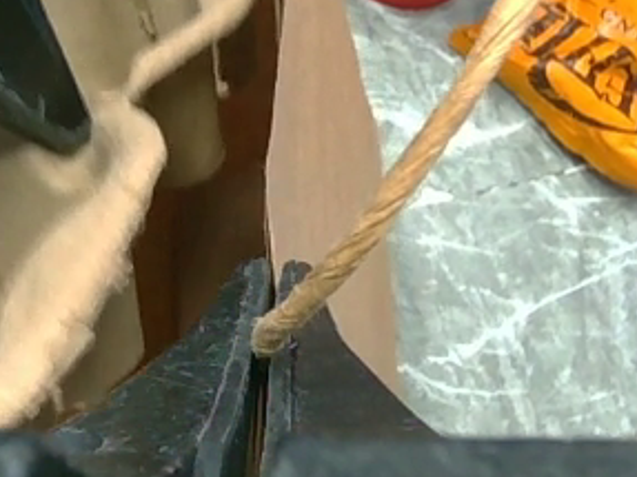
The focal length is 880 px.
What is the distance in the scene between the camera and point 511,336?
1.738 ft

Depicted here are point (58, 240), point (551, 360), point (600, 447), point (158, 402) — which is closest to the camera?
point (600, 447)

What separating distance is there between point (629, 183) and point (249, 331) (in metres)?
0.488

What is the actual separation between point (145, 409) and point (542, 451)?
57 millimetres

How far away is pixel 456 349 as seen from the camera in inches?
20.44

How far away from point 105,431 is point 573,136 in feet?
1.662

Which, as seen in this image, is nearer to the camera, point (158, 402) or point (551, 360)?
point (158, 402)

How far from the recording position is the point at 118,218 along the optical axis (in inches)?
6.16

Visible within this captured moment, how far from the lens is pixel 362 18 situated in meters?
0.553

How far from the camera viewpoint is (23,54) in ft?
0.521

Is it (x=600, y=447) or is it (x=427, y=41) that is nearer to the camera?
(x=600, y=447)

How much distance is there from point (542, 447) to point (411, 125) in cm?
51.8

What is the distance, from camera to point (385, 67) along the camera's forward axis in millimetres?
548

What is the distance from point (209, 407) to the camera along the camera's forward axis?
0.086m

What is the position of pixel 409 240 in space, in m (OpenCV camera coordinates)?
(0.054, 0.001, 0.526)

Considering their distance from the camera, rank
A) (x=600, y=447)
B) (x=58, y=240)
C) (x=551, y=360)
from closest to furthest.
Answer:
1. (x=600, y=447)
2. (x=58, y=240)
3. (x=551, y=360)

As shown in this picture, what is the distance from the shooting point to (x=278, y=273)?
141 mm

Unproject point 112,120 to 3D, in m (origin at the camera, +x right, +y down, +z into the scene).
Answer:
(-0.040, -0.023, 0.167)

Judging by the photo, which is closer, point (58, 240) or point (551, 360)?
point (58, 240)

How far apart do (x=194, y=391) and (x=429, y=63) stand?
0.490 meters

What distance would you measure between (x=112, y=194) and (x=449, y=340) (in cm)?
38.4

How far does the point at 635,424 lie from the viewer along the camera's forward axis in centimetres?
53.8

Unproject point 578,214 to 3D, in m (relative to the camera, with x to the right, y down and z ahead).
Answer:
(0.166, -0.016, 0.560)
